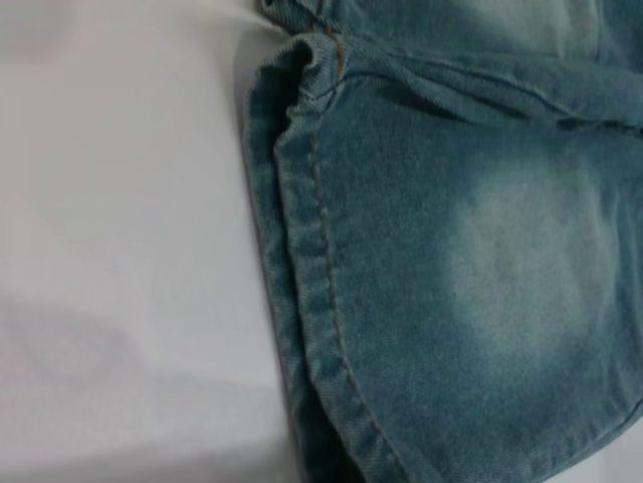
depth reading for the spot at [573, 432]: 280 millimeters
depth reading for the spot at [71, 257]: 141 millimeters
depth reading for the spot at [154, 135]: 159 millimeters
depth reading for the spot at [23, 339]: 132 millimeters
